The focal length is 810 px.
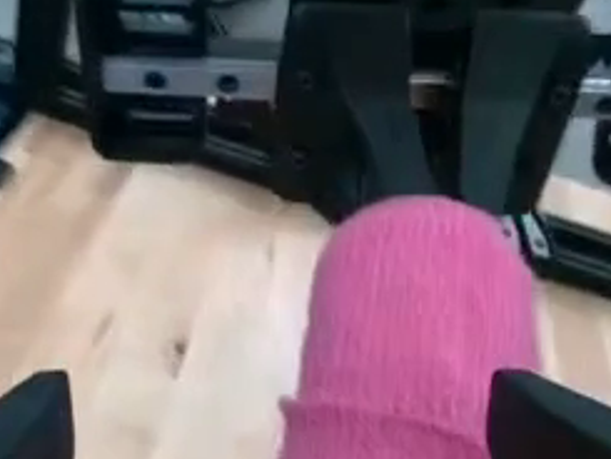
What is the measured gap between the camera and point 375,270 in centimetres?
14.4

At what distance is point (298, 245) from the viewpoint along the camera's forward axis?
0.632m

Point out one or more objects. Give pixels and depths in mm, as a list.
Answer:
- roll [415,457]: 121 mm

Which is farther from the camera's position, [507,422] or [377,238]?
[377,238]

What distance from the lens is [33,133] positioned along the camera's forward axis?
2.095 feet

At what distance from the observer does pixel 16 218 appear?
1.812 feet

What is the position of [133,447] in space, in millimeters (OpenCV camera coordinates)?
(-97, 122, 435)

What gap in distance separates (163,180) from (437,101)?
46.0 cm

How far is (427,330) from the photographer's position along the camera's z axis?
0.134 meters

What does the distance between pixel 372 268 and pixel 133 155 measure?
0.365 feet

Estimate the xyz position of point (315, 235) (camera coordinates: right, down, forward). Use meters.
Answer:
(0.006, 0.006, 0.648)

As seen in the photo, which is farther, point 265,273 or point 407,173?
point 265,273

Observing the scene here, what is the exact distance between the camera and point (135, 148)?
0.759 ft

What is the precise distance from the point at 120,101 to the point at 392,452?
5.62 inches

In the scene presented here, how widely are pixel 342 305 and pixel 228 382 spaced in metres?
0.368

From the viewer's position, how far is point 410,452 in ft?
0.399

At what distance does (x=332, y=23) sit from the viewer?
19.5cm

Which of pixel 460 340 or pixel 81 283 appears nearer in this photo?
pixel 460 340
